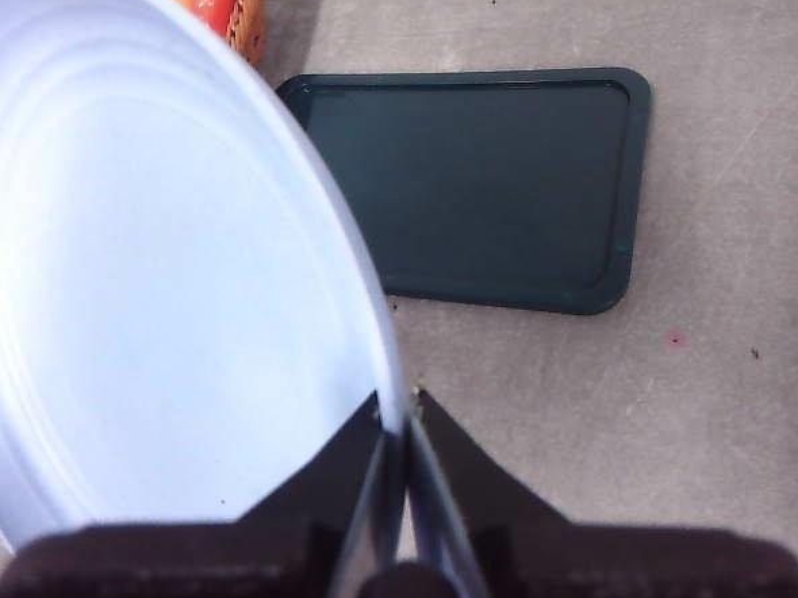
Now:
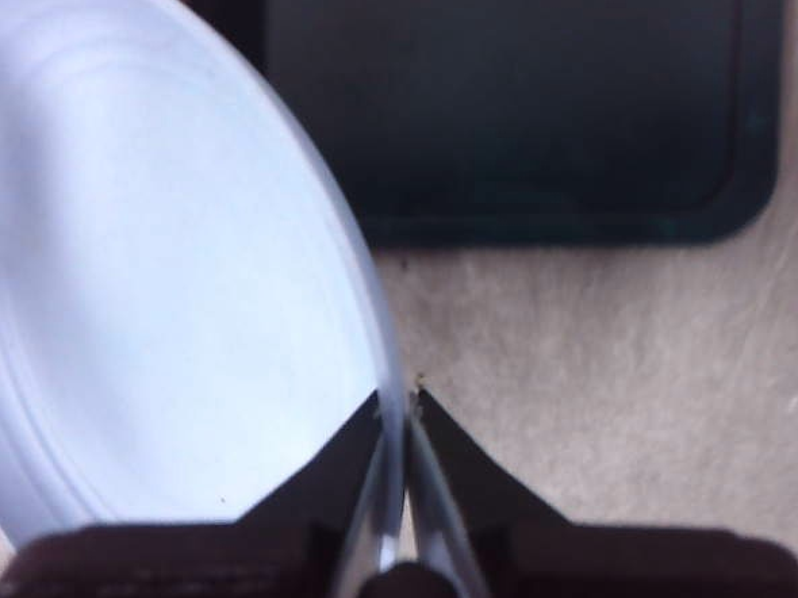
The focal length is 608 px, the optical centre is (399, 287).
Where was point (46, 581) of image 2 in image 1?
on the gripper
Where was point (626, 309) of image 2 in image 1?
[538, 347]
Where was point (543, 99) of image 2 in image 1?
[502, 219]
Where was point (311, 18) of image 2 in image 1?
[356, 146]
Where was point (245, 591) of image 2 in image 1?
on the gripper
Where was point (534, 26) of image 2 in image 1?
[502, 179]
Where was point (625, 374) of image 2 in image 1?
[533, 386]
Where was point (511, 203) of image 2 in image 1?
[475, 276]
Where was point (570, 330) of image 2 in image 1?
[502, 357]
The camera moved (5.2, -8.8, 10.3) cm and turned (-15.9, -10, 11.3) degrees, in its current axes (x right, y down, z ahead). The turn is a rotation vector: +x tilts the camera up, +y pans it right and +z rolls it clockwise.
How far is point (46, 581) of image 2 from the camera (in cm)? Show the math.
Match in image 1: it moves with the camera, so can't triangulate
Depth ≈ 5.3 cm
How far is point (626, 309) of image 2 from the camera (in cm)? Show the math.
Match in image 1: (538, 347)
Lens distortion: small
Corrected for the turn = (538, 347) rotated by (15.9, 10, -11.3) degrees = (652, 134)
Shift in y = 134 - 309 = -175 px
Pixels from centre = 134 - 287 = -153 px
Depth = (focal length * move down - pixels from centre * move ahead) / shift = (608 * (-8.8) - (-153) * 10.3) / (-175) = (-5350.4 - (-1575.9)) / (-175) = -3774.5 / (-175) = 21.6 cm
